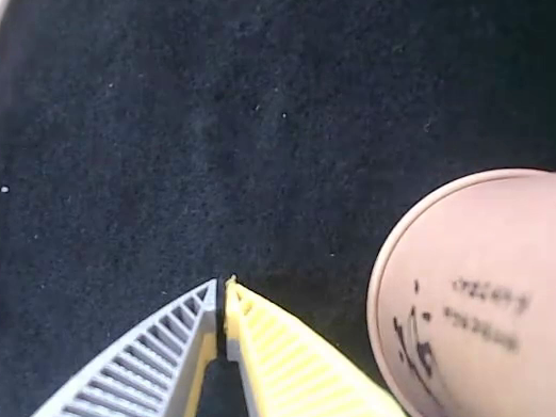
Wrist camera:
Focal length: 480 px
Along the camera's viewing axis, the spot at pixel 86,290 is 5.6in out.
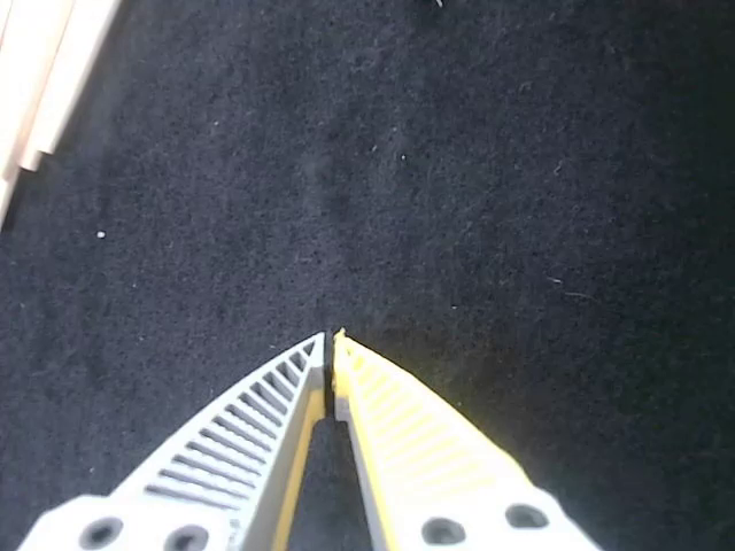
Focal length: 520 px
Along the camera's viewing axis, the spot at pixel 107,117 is 6.1in out.
